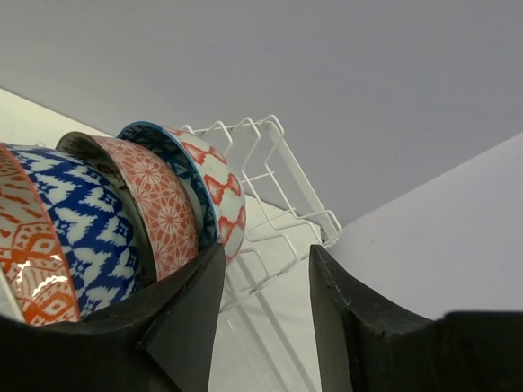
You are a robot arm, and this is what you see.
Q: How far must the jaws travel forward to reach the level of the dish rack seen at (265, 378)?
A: around 5.9 cm
